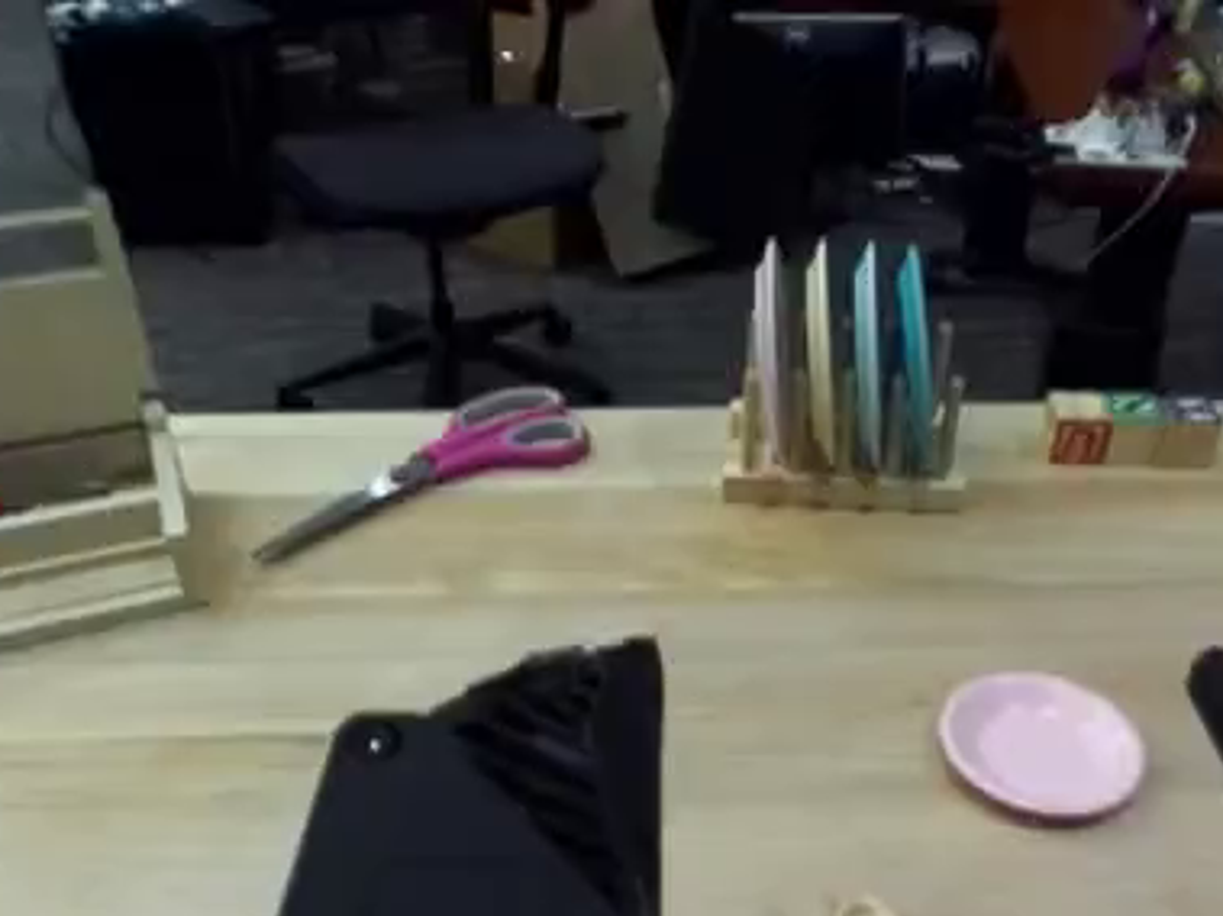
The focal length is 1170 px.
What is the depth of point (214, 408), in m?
2.446
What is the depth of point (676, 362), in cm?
264.3
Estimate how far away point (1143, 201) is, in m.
1.389
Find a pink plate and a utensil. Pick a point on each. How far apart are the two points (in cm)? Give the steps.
Pink plate: pixel (1043, 743), depth ~ 47.8 cm
Utensil: pixel (514, 430), depth ~ 65.7 cm
Difference across the image ~ 28.2 cm
Depth difference = 65.7 - 47.8 = 17.9 cm
Distance = sqrt(difference across the image**2 + depth difference**2) = sqrt(28.2**2 + 17.9**2) = 33.4 cm
